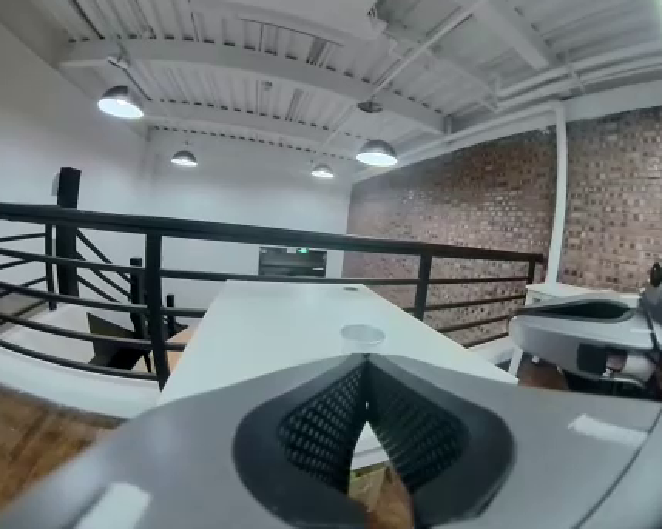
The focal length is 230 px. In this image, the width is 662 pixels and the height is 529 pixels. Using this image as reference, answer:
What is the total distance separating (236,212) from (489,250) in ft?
18.13

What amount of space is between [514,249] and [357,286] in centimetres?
223.2

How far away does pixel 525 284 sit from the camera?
2040mm

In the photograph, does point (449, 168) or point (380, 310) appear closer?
point (380, 310)

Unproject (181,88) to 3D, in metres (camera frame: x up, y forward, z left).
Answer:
(2.878, 3.033, 2.663)

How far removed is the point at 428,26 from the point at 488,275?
2.83 meters

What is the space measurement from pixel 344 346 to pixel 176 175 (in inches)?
252.37

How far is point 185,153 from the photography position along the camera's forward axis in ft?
13.42

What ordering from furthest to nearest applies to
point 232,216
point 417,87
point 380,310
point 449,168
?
point 232,216, point 449,168, point 417,87, point 380,310

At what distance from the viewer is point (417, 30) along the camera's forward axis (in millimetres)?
1423

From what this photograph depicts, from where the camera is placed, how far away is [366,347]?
0.36 metres

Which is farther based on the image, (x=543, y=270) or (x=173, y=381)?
(x=543, y=270)

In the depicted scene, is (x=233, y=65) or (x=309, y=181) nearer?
(x=233, y=65)

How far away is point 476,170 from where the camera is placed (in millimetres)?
2603

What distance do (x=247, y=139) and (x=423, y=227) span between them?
4747 millimetres

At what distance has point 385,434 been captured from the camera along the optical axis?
90 millimetres

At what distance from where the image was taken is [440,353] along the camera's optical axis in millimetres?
487

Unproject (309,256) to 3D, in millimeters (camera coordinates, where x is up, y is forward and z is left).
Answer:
(208, 6436, 599)

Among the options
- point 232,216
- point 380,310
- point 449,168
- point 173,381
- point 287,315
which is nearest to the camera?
point 173,381

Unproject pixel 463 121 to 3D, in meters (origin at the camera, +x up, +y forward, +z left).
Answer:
(2.124, 2.712, -1.934)

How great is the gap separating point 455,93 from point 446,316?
10.427 ft

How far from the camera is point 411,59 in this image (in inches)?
60.37

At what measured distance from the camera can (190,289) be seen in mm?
5217
